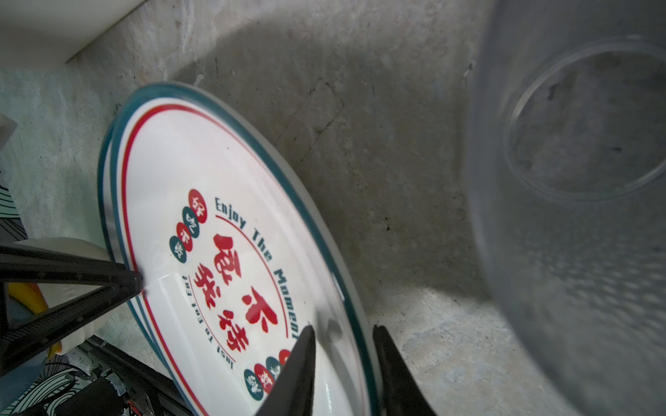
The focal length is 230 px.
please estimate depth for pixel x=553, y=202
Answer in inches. 3.3 in from the camera.
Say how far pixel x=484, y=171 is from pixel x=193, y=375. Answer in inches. That's roughly 9.1 in.
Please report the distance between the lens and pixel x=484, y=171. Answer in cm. About 9.1 cm from the camera.
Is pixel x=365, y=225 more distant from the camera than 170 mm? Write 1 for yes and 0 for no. 0
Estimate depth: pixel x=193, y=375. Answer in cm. Its depth is about 17.7 cm.
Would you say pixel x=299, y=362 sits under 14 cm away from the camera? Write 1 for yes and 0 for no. 1
